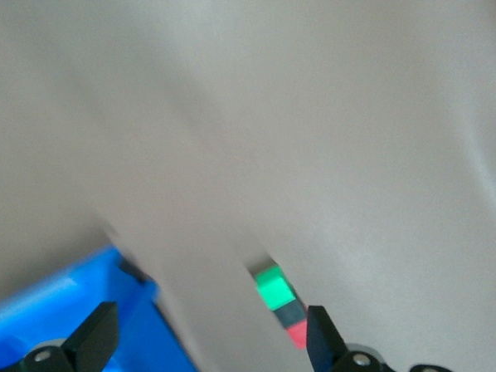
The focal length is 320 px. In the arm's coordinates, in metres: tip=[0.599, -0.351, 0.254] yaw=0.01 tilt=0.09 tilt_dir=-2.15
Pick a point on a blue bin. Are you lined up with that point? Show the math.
Blue bin: at (150, 365)
Where the gripper would land: (235, 218)
Error right in the image: about -0.089 m
Error up in the image: about -0.141 m
Image right, in the arm's axes = (cos(yaw), sin(yaw)) = (cos(0.01), sin(0.01)) = (1.000, 0.010)
Image up, in the arm's axes = (-sin(yaw), cos(yaw)) = (-0.010, 1.000)
Move = error right * image right + error up * image up = -0.089 * (1.000, 0.010) + (-0.141) * (-0.010, 1.000) = (-0.088, -0.142) m
Goal = tip + move = (0.599, -0.351) + (-0.088, -0.142) = (0.511, -0.493) m
Distance to move = sqrt((-0.088)^2 + (-0.142)^2) = 0.167 m
Lined up (within 0.02 m)? 0.167 >= 0.02, so no
